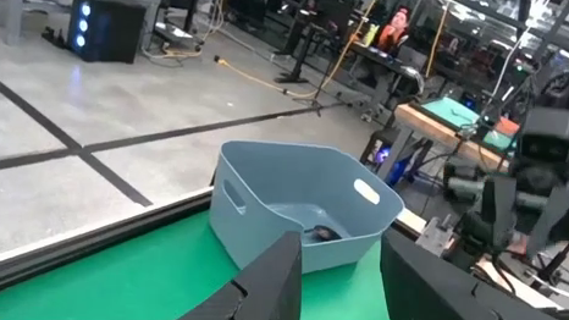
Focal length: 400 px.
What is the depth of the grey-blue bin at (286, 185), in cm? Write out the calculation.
True size ≈ 28.0 cm
Edge pixels: (212, 201), (397, 215)
Apparent size = √((397 − 212)² + (215 − 201)²) = 186 px
Depth = focal length × true size ÷ apparent size = 400 × 28.0 ÷ 186 = 60.2 cm
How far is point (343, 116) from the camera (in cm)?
430.5
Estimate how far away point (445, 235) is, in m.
0.807
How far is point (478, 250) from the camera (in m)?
0.697
